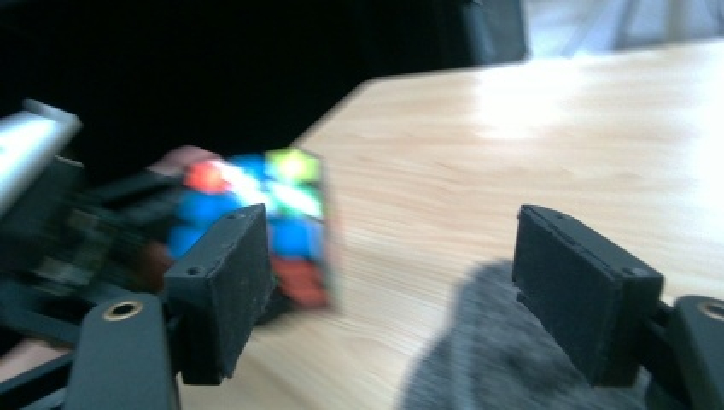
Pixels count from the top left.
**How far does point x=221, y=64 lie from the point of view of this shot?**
39.1 inches

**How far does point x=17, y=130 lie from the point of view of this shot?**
5.8 inches

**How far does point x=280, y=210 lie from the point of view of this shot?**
6.1 inches

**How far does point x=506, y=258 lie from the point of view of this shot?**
11.3 inches

